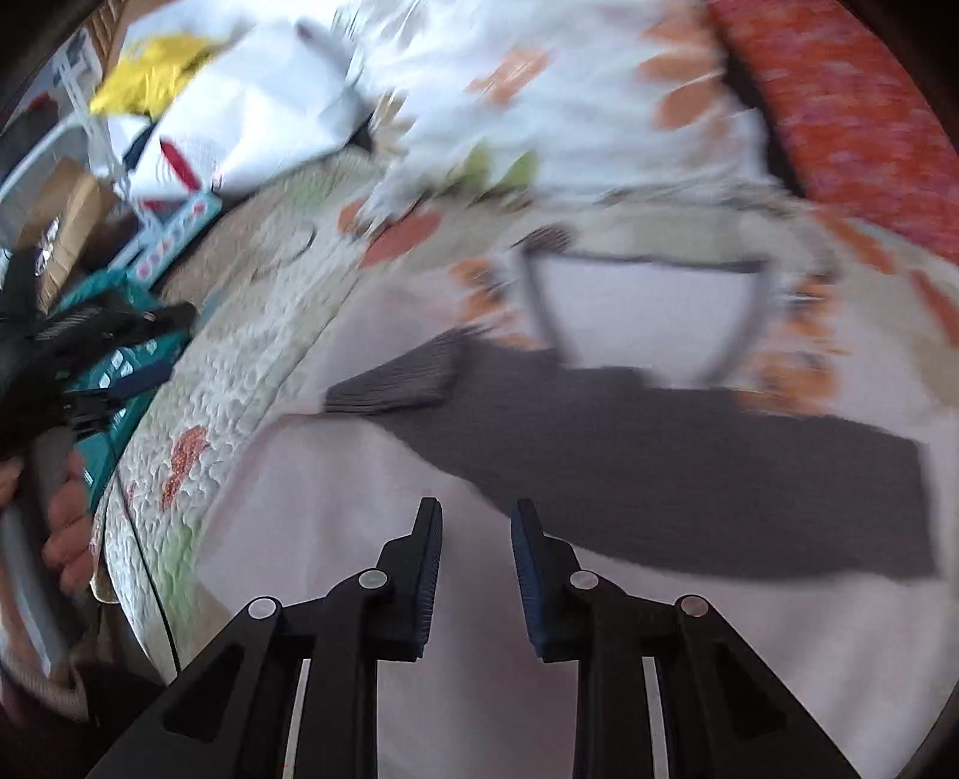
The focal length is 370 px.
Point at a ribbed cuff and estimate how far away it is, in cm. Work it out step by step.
Location: (395, 378)
Edge pixels: (345, 414), (469, 355)
Size in pixels = √((469 - 345)² + (414 - 355)²) = 137 px
True size ≈ 7.9 cm
Distance from the camera = focal length × true size / size in pixels = 370 × 7.9 / 137 = 21.3 cm
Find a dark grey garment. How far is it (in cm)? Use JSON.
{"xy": [688, 474], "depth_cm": 13.7}
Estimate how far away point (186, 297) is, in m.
0.41
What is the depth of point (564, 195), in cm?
27.0
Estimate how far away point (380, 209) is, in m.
0.34
